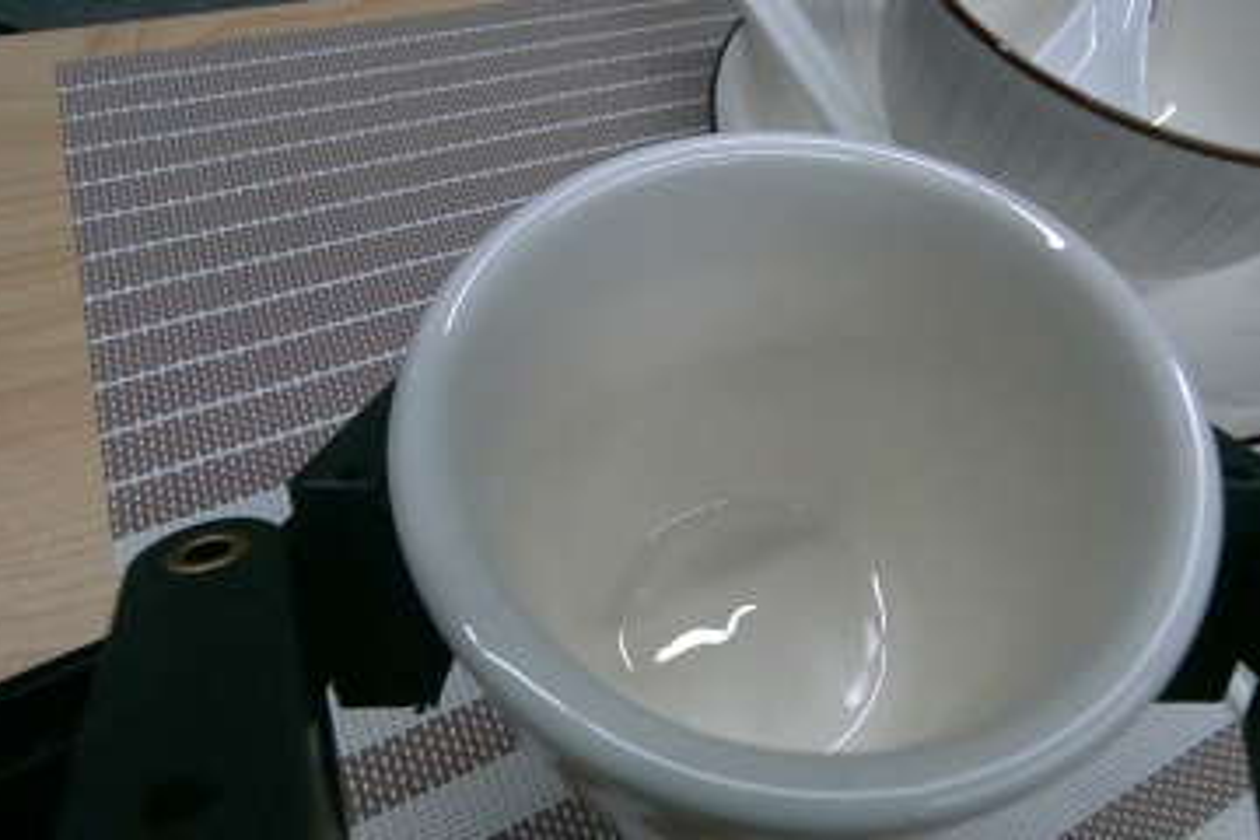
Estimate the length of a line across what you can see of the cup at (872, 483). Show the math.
Real size ≈ 7.9 cm
Endpoints: (390, 483), (1219, 483)
Apparent size = 1219 − 390 = 829 px
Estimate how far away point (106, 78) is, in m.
0.209
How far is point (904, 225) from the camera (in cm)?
9.7
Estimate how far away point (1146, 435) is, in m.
0.080
